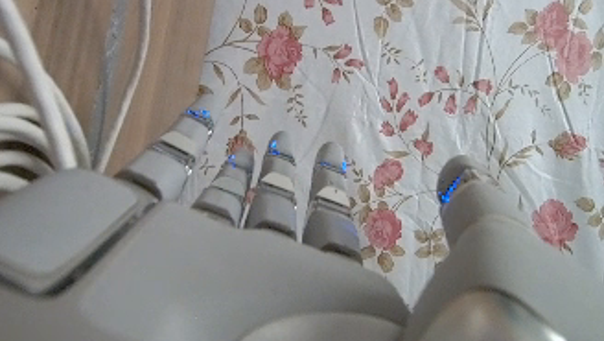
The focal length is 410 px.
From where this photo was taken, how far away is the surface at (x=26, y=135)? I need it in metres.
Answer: about 0.135 m
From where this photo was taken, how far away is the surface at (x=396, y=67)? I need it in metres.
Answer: about 0.516 m
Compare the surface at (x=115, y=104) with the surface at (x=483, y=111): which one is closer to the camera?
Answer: the surface at (x=115, y=104)
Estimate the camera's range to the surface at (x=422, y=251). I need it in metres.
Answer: about 0.534 m
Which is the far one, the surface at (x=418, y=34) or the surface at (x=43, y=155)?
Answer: the surface at (x=418, y=34)
